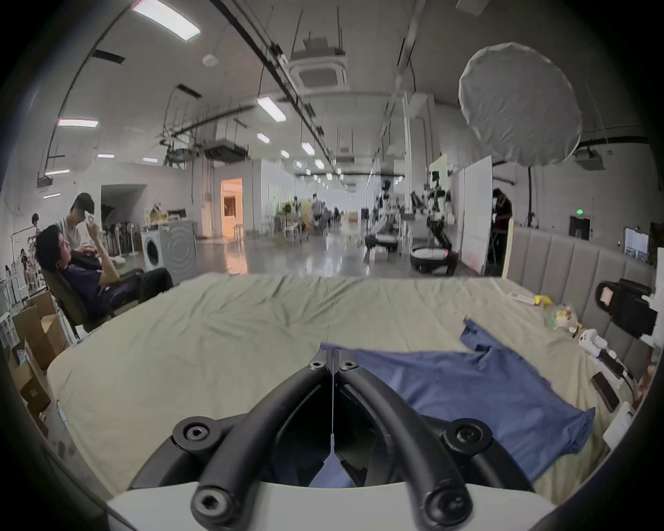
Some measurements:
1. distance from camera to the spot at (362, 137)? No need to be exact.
~6.5 m.
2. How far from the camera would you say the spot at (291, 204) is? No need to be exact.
~6.3 m.
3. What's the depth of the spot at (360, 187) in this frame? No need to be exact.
~6.8 m.
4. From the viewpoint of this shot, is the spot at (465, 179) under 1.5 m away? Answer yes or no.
No.
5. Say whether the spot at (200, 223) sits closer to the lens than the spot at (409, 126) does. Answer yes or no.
No.
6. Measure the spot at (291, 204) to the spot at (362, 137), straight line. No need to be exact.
~3.9 m.
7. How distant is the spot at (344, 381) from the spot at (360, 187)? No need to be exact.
~7.4 m.
